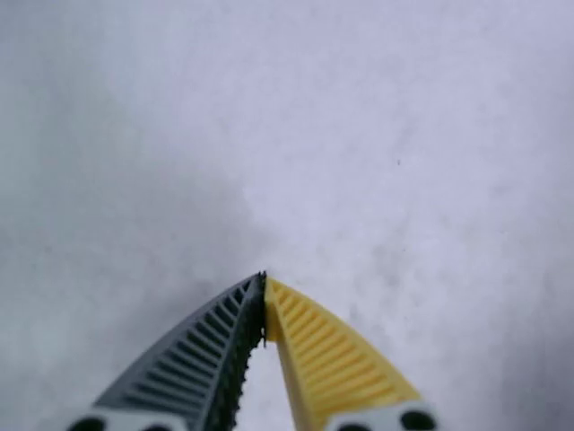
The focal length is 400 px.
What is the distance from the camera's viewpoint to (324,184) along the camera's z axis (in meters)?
0.144

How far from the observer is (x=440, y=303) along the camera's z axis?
0.144 metres

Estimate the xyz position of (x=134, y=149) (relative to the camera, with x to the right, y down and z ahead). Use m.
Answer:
(-0.053, -0.024, 0.143)

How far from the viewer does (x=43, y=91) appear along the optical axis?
0.143 metres

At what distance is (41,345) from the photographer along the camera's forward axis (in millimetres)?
142

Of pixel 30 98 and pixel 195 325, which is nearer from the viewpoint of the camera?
pixel 195 325

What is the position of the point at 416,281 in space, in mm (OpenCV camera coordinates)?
(46, 23, 144)

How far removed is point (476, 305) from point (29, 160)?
0.544 ft

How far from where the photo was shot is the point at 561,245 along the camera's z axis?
0.478 ft

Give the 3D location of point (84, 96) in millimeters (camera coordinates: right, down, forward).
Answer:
(-71, -42, 143)

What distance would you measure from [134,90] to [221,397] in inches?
4.29

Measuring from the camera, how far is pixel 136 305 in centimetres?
14.3

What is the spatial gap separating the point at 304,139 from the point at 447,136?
51 mm

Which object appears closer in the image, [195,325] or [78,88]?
[195,325]

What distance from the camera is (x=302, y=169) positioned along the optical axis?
0.473 feet

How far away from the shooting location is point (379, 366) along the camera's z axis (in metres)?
0.087

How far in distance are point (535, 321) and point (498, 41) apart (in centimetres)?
10.1

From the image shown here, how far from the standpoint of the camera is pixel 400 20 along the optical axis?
5.73 inches

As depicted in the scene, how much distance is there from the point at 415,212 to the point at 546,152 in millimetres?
52

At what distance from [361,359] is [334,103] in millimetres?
90

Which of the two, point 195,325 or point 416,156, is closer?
point 195,325
